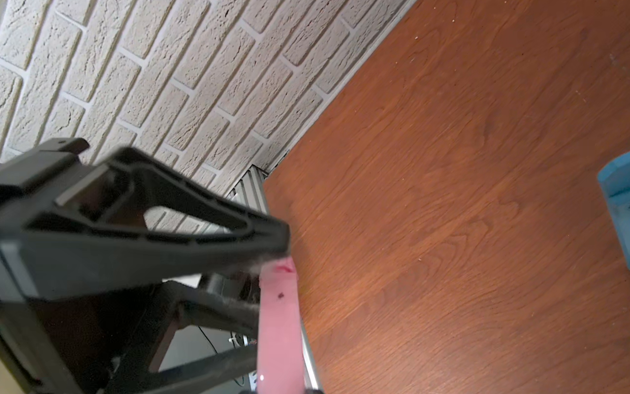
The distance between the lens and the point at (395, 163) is 0.478 m.
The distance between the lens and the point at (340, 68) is 0.674 m.
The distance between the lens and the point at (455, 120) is 0.440 m.
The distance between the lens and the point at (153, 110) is 0.607 m.
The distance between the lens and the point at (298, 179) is 0.613 m.
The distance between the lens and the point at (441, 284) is 0.372 m.
